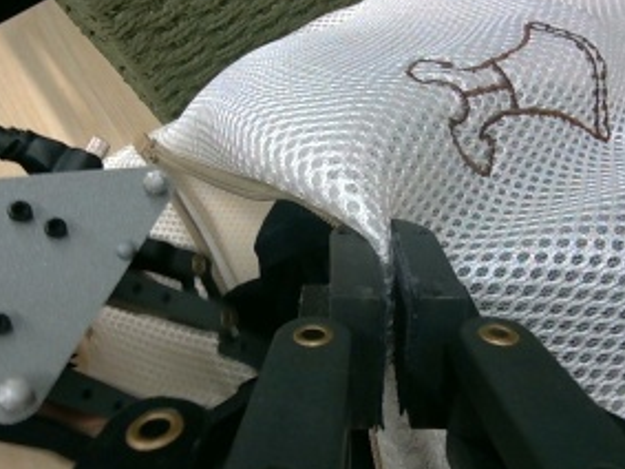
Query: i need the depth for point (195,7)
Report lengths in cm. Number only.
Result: 26.2
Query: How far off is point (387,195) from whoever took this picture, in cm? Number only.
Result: 12.6
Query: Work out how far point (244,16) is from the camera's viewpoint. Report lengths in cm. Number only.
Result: 28.1
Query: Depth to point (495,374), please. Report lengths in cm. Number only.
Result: 6.3
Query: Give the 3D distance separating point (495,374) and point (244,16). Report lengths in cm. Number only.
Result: 27.0
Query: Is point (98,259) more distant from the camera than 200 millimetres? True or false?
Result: false
